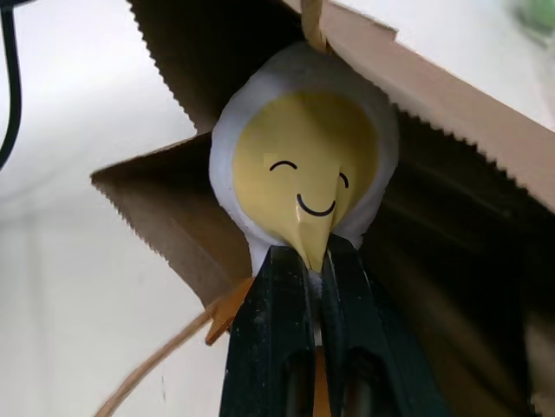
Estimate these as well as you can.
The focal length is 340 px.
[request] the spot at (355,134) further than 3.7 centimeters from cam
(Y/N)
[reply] Y
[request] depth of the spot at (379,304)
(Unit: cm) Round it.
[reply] 7 centimeters.
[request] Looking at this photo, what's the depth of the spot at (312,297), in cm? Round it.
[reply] Around 8 centimeters.
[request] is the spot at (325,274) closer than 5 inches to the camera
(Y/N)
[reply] Y
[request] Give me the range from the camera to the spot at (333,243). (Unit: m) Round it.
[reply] 0.08 meters, roughly.
